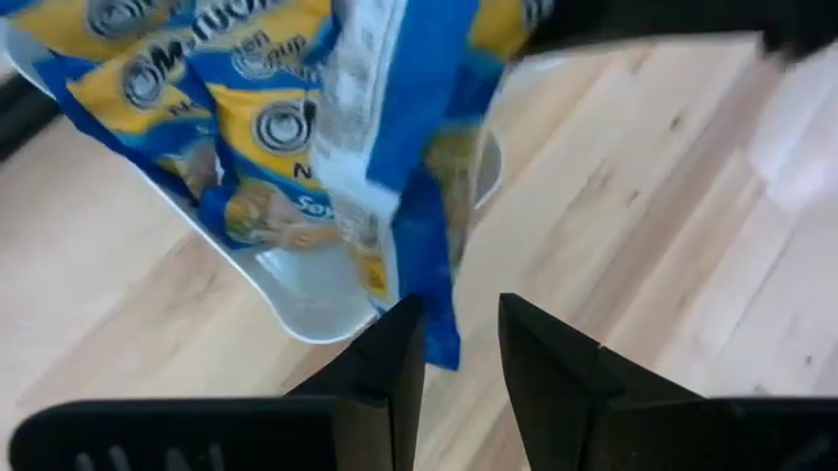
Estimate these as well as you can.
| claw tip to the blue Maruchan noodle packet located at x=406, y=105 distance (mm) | 53 |
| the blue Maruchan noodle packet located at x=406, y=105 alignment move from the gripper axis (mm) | left: 14 and up: 51 |
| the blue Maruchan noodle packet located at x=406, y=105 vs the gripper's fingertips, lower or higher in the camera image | higher |
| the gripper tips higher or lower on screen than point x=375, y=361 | higher |
